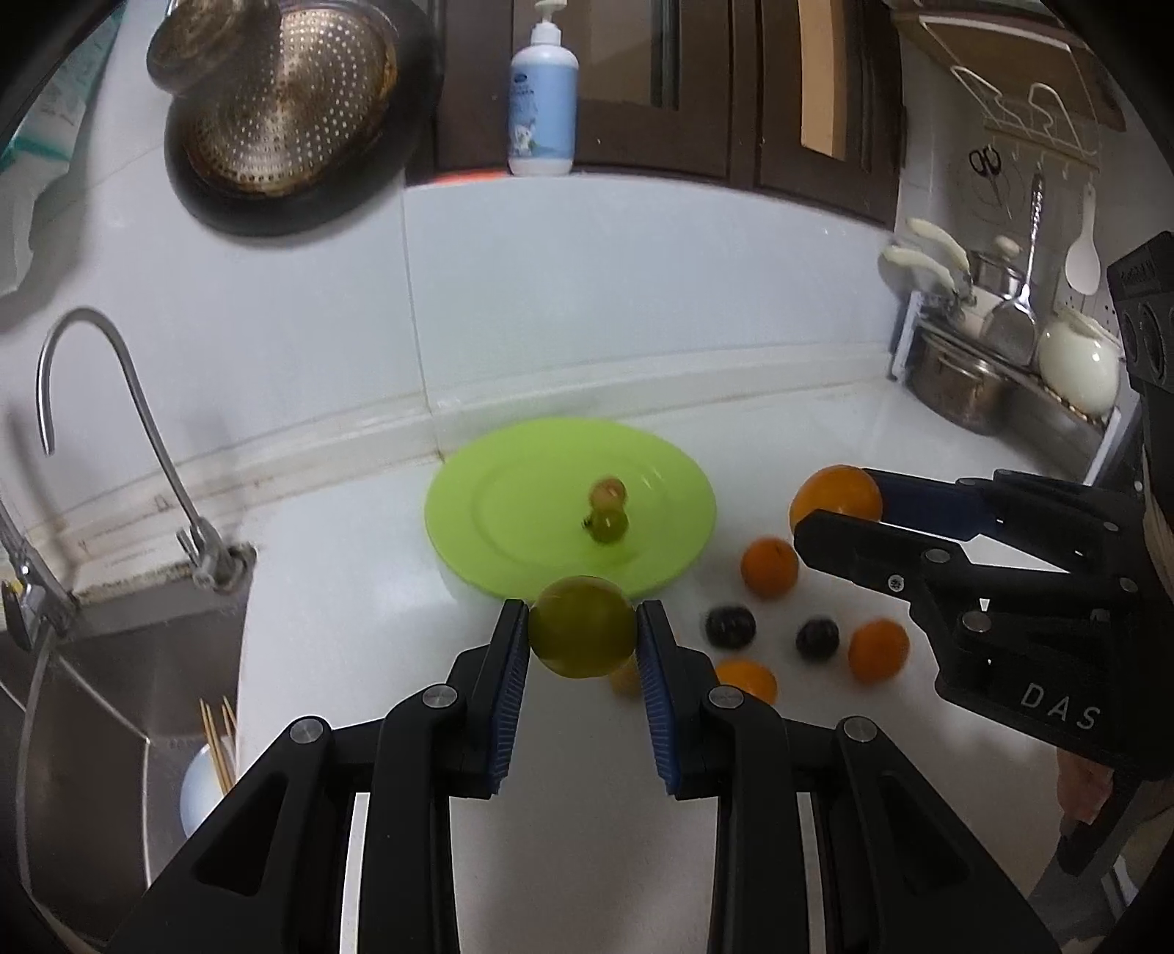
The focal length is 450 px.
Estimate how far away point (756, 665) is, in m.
0.212
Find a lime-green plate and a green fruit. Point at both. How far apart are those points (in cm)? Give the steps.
Lime-green plate: at (507, 508), depth ≈ 34.4 cm
Green fruit: at (580, 621), depth ≈ 10.8 cm
Offset in the image plane ≈ 6.1 cm
Depth offset = 34.4 - 10.8 = 23.6 cm
Distance = √(offset in the image plane² + depth offset²) = √(6.1² + 23.6²) = 24.4 cm
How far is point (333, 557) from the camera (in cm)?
30.7
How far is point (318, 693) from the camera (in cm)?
21.7
